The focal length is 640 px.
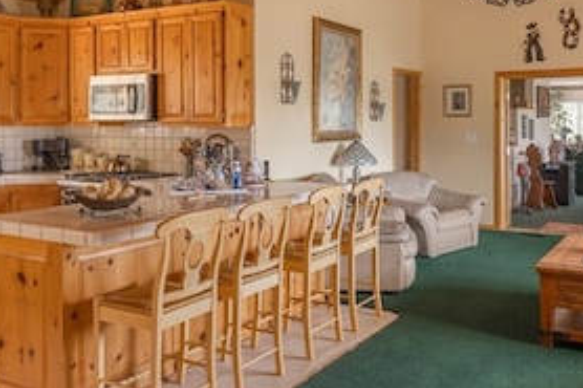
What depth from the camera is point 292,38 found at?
232 inches

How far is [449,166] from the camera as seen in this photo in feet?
27.3

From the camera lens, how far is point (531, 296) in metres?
5.10

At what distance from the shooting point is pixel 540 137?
12163 millimetres

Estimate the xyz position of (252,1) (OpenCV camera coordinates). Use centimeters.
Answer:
(-32, -168, 541)

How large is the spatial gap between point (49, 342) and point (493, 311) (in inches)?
121

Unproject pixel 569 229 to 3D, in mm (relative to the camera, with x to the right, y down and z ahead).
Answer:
(3646, 460, 8094)

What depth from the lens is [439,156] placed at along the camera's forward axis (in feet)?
27.5

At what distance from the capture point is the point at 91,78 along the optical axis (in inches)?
237

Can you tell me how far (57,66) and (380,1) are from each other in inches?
142

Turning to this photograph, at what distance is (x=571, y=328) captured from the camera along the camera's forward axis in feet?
13.5

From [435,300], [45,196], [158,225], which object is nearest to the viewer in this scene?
[158,225]

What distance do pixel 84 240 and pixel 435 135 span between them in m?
6.20

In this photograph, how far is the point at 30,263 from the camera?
318cm

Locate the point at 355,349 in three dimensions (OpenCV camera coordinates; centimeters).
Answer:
(42, 95, 412)

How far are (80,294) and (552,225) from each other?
6.89 metres

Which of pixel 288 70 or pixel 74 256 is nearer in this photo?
pixel 74 256

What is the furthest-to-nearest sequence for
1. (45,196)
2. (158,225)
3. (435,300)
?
(45,196), (435,300), (158,225)

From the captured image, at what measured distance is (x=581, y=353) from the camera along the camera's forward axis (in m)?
3.89

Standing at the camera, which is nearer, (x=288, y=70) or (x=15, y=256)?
(x=15, y=256)

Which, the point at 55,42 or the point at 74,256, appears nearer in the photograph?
the point at 74,256

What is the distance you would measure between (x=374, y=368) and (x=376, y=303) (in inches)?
37.7

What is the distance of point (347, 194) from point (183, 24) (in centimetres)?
225
